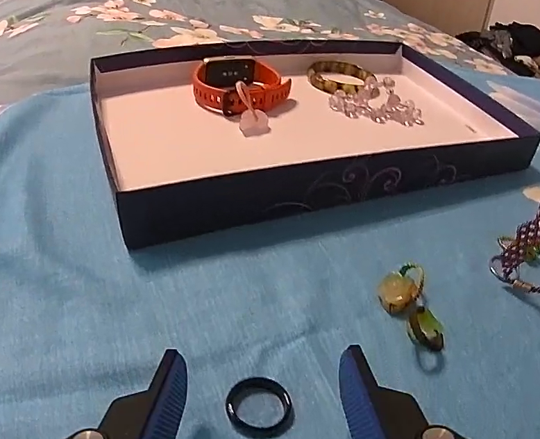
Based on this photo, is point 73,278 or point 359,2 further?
point 359,2

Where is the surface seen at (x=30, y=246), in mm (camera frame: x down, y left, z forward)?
(11, 113, 179)

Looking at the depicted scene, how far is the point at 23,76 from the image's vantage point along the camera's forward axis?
0.455 metres

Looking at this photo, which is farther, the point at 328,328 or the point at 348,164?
the point at 348,164

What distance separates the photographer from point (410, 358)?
0.158 metres

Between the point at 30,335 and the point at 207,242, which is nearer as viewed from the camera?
the point at 30,335

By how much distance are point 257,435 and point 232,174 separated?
0.355ft

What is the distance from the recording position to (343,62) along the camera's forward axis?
38.1 cm

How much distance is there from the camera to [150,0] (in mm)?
844

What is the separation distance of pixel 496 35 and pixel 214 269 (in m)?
1.844

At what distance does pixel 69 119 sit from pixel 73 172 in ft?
0.236

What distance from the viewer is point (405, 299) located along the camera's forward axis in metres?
0.173

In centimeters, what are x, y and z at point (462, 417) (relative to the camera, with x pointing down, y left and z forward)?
(7.4, -7.4, 13.8)

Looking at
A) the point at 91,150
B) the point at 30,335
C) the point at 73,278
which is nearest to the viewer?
the point at 30,335

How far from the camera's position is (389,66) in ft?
1.316

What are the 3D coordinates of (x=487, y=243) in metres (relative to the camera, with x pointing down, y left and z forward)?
(0.012, -0.122, 0.218)

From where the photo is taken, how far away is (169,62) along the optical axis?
320mm

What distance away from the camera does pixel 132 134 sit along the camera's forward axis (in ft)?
0.870

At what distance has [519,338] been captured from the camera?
0.169 meters

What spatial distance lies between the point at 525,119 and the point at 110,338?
0.419 meters

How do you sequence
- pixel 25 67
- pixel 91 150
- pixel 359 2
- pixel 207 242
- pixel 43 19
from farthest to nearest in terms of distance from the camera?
pixel 359 2 → pixel 43 19 → pixel 25 67 → pixel 91 150 → pixel 207 242

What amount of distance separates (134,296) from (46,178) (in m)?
0.105

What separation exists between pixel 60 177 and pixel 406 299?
0.194 metres
